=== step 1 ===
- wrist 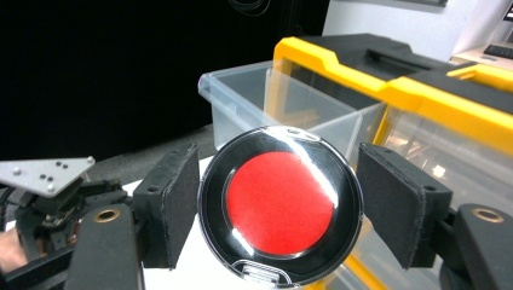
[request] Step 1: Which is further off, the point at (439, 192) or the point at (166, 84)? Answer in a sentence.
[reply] In terms of distance to the camera, between the point at (439, 192) and the point at (166, 84) the larger belongs to the point at (166, 84).
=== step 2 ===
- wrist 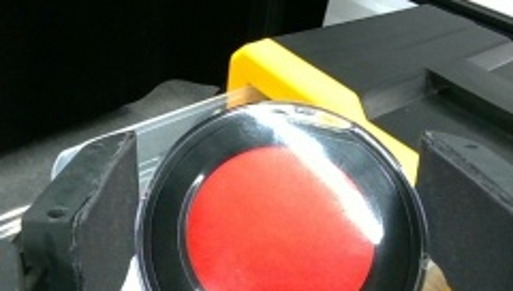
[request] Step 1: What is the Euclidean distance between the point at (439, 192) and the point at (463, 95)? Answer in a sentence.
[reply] The vector from the point at (439, 192) to the point at (463, 95) has a length of 159 millimeters.
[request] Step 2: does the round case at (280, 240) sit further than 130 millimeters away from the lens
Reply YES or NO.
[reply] NO
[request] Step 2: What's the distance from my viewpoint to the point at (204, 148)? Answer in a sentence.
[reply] Judging by eye, the point at (204, 148) is 92 millimeters from the camera.
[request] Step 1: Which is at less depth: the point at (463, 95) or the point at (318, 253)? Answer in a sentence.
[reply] Comparing the point at (463, 95) with the point at (318, 253), the nearer to the camera is the point at (318, 253).
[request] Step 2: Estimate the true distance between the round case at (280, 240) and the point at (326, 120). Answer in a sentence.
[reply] Taking depth into account, the round case at (280, 240) and the point at (326, 120) are 25 millimeters apart.
